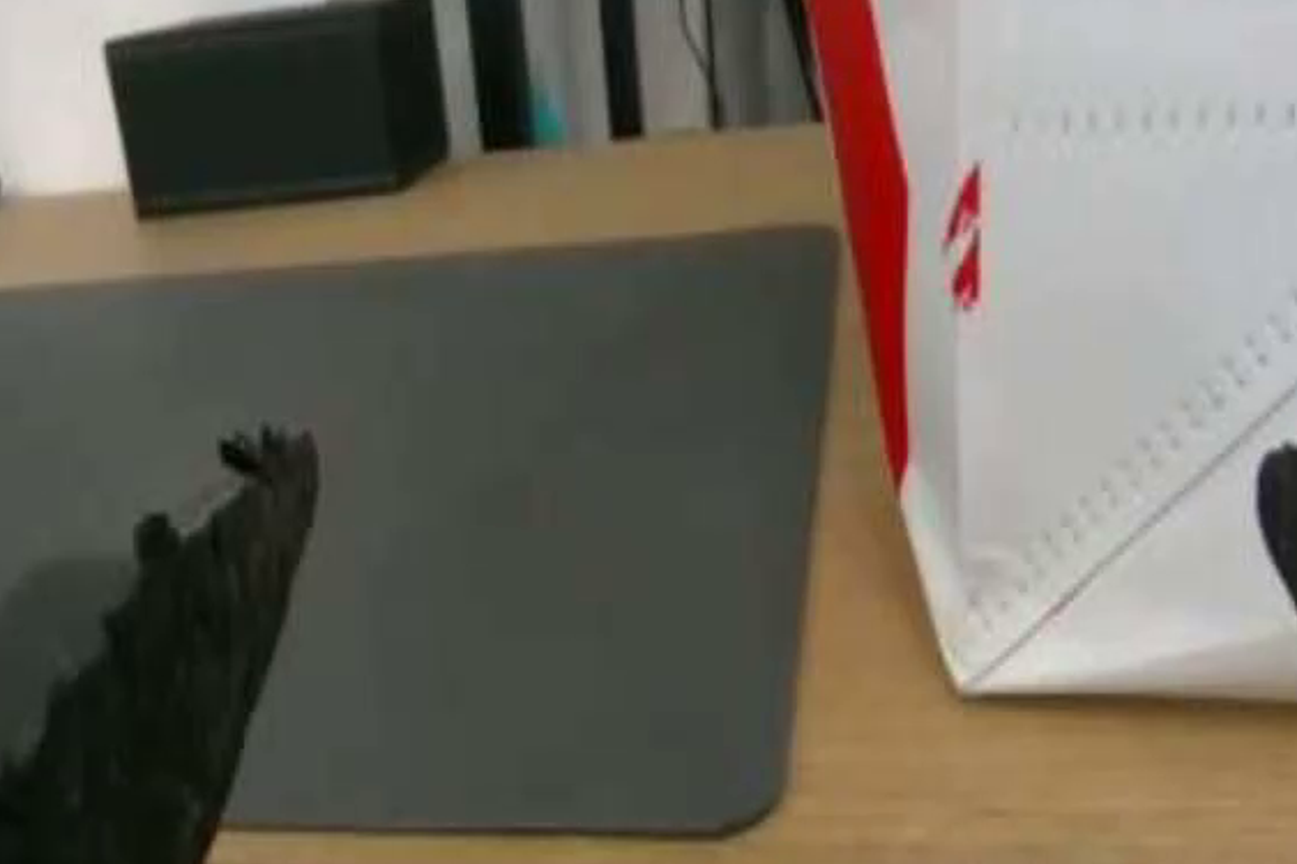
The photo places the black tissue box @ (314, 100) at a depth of 77.8 centimetres.
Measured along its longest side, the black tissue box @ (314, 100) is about 22.7 centimetres.
